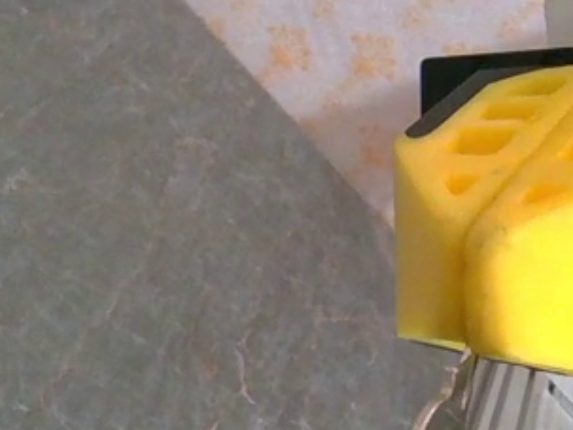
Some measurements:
When you look at this picture and think about how far things are from the camera, which would you say is nearer, the spot at pixel 481,93 or the spot at pixel 178,305?
Answer: spot at pixel 481,93
From the camera's point of view, is the spot at pixel 396,23 or the spot at pixel 10,230 farther away?
Answer: spot at pixel 396,23
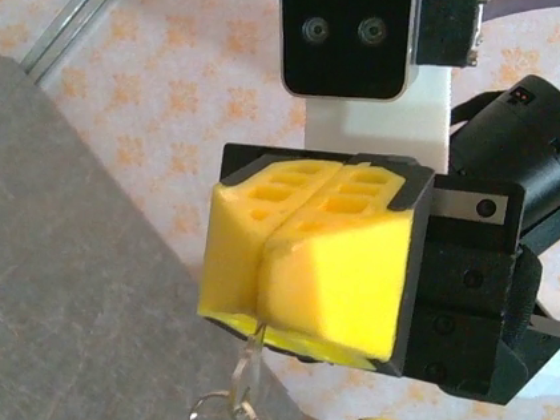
When you look at this picture and think about how far things are from the camera, which would you say is nearer, the spot at pixel 87,113 or the spot at pixel 413,297?
Answer: spot at pixel 413,297
From the camera's point of view, is the spot at pixel 488,164 or the spot at pixel 375,65 farther away?
Answer: spot at pixel 488,164
